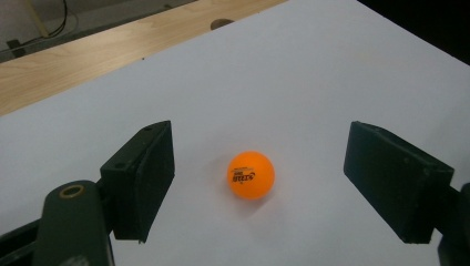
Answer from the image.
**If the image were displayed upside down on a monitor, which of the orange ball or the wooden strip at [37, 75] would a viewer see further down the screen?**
the wooden strip

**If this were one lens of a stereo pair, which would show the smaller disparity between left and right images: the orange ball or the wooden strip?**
the wooden strip

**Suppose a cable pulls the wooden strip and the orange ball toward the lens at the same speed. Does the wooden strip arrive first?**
no

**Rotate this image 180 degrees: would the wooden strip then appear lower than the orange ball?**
yes

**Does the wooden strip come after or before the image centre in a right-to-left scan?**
after

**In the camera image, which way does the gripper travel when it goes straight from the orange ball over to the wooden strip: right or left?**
left

